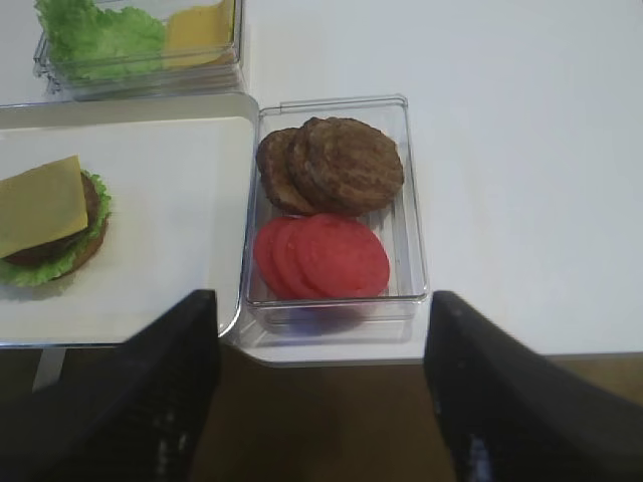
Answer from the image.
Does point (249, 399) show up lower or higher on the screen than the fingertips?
Lower.
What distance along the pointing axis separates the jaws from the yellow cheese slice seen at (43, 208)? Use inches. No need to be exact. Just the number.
11
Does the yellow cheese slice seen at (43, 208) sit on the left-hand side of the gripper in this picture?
Yep.
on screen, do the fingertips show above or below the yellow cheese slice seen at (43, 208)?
Below.
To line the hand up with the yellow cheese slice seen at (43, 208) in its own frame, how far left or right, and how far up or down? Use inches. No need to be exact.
left 9 / down 3
